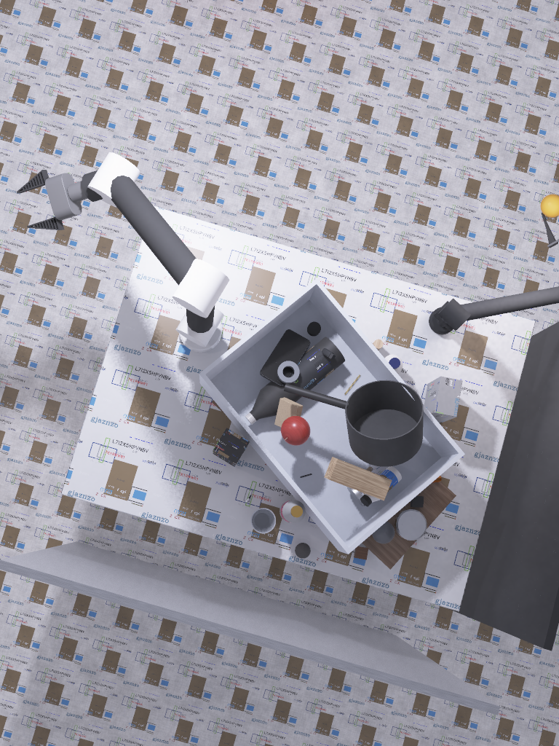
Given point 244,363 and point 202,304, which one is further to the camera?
point 244,363

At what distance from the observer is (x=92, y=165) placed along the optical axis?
3947 mm

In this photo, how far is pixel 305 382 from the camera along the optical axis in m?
2.960

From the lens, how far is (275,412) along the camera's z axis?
2.961m

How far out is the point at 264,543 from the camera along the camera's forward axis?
9.791 ft

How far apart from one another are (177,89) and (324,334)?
141.4 cm

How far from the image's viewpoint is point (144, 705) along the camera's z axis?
3724 mm

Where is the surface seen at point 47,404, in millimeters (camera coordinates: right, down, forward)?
(-816, 111, 3830)

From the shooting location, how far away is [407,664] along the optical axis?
281.2 centimetres

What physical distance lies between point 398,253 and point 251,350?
1128 millimetres

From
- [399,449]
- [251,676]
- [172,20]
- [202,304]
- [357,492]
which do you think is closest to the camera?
[202,304]

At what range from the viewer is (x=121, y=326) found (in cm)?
303.5

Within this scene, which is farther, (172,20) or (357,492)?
(172,20)

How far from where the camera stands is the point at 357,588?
381.7 centimetres

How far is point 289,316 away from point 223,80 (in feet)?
4.415

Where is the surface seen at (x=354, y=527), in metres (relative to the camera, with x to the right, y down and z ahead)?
(0.206, 0.427, 3.002)

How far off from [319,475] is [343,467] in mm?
233
